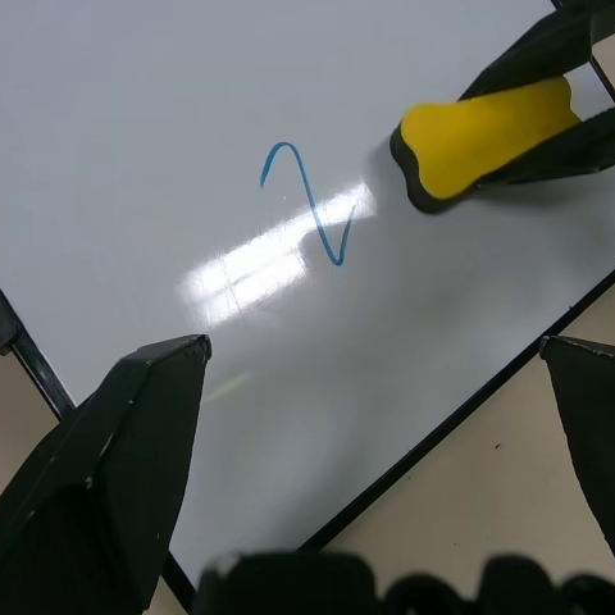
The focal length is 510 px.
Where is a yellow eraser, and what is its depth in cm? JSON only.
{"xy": [452, 144], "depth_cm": 17.4}
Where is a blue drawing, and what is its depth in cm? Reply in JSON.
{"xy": [338, 262], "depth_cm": 17.6}
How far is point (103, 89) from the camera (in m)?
0.16
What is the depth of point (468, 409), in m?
0.18
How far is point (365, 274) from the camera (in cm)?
17.9
